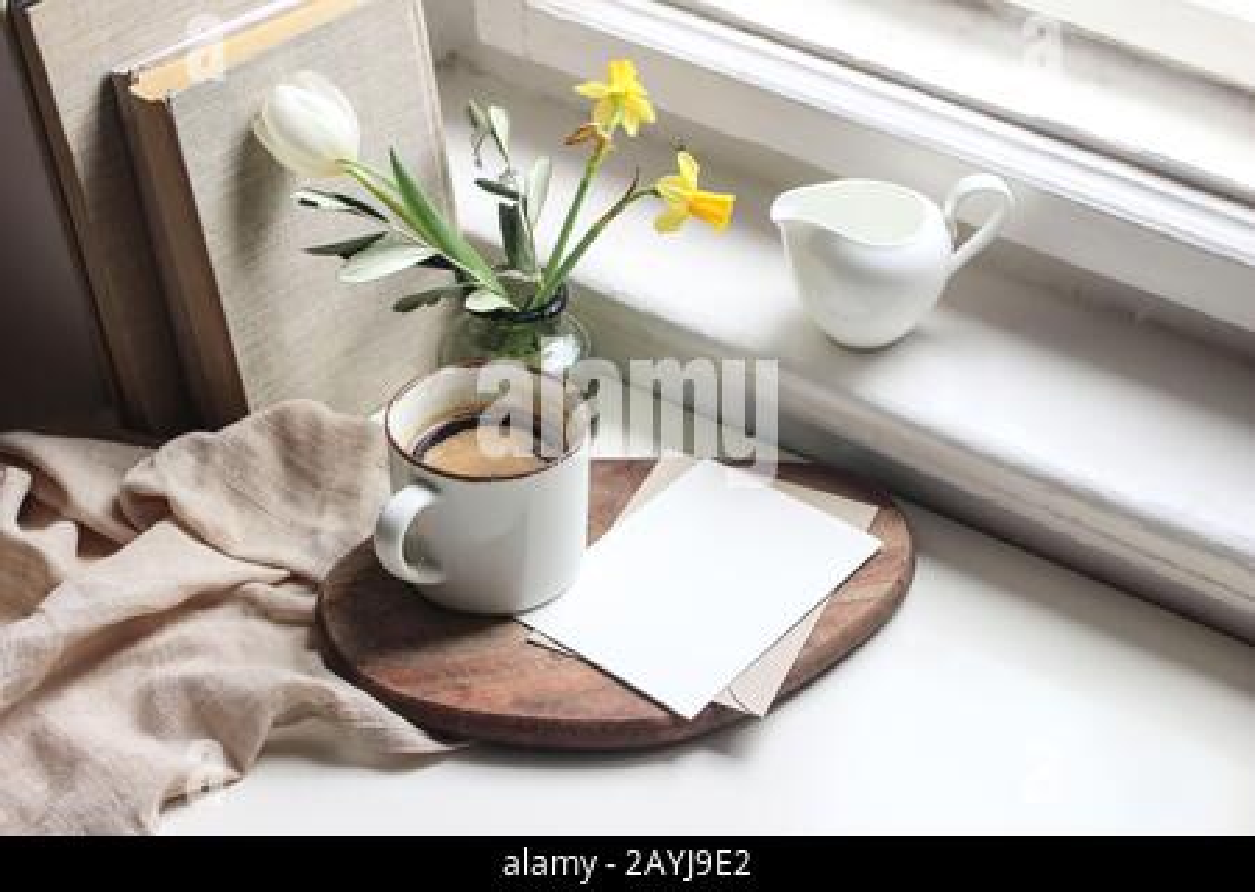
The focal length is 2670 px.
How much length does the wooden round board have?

9.3 inches.

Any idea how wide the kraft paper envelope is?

4.3 inches.

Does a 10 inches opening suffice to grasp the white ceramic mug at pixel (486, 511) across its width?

Yes.

